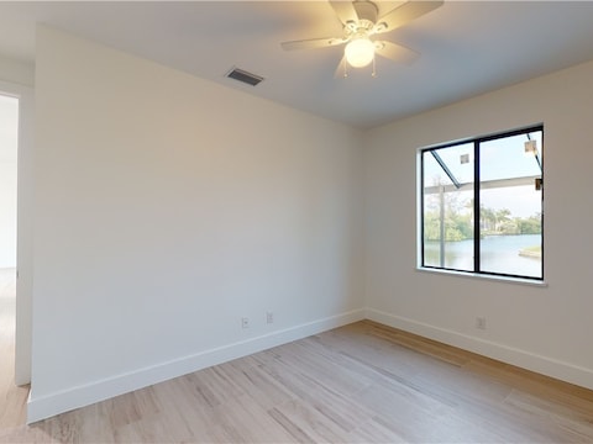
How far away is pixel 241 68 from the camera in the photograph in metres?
2.73

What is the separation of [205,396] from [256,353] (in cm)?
82

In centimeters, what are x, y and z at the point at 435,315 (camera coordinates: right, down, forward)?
(164, 110, 353)

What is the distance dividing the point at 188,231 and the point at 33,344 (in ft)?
4.27

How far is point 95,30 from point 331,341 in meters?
3.54

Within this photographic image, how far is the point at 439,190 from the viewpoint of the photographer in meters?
3.71

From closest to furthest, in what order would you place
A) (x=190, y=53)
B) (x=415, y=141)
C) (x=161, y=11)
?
(x=161, y=11)
(x=190, y=53)
(x=415, y=141)

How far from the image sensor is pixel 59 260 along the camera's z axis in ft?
7.63

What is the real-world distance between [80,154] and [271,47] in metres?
1.65

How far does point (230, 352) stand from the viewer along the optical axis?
309cm

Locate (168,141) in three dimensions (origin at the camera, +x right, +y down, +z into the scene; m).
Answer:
(-1.12, -0.71, 2.77)

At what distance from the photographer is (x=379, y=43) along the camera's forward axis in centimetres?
183

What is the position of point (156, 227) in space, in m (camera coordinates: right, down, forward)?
(-1.20, 0.05, 2.72)

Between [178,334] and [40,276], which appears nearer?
[40,276]

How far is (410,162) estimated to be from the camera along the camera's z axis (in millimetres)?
3793

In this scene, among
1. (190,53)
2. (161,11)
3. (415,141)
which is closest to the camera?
(161,11)

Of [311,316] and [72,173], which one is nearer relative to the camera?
[72,173]

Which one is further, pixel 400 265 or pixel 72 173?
pixel 400 265

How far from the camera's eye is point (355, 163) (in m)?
4.28

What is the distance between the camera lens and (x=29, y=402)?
7.13 feet

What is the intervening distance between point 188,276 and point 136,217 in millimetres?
687

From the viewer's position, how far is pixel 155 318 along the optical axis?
271 centimetres

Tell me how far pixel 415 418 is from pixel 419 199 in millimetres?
2455
